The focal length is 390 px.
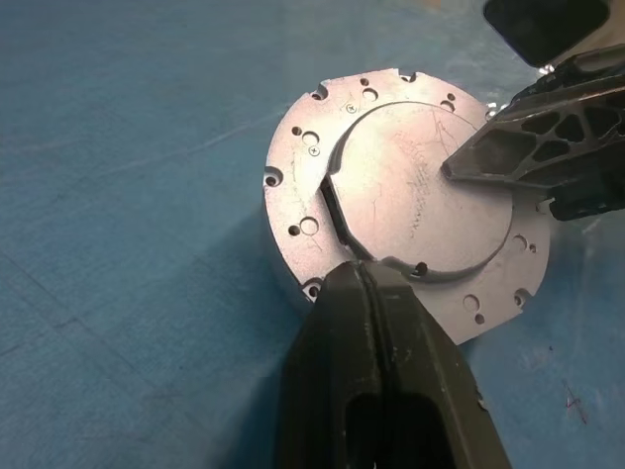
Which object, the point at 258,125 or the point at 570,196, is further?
the point at 258,125

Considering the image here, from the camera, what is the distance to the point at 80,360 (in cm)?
10.9

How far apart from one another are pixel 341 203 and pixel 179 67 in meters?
0.183

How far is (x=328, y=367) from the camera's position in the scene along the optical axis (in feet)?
0.199

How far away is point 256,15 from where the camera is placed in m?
0.331

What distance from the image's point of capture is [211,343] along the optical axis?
0.389 feet

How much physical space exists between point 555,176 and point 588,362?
7.2cm

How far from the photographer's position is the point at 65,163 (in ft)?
0.532

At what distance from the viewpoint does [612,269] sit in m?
0.179

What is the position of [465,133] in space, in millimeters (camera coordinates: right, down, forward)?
(52, -34, 132)

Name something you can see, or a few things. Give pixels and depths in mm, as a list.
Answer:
- lid (413,195): 118 mm

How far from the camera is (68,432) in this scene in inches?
3.80

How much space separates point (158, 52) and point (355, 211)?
20.7 cm

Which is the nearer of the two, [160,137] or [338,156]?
[338,156]

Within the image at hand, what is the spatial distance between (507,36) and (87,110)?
0.201m

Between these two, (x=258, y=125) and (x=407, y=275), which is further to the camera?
(x=258, y=125)

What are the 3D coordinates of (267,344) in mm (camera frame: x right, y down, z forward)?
(-14, 35, 122)

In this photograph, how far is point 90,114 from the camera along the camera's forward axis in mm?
189
